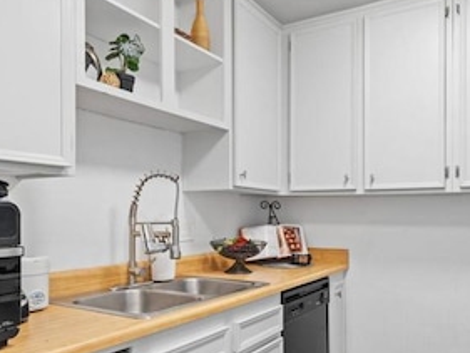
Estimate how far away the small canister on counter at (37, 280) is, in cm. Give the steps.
Edge pixels: (34, 256), (36, 311)
Physical size: about 18.7 cm
Size in the image = sqrt((36 - 34)^2 + (311 - 256)^2) = 55 px
Focal length: about 450 px
Distance from the camera = focal length * physical size / size in the image = 450 * 18.7 / 55 = 153.0 cm
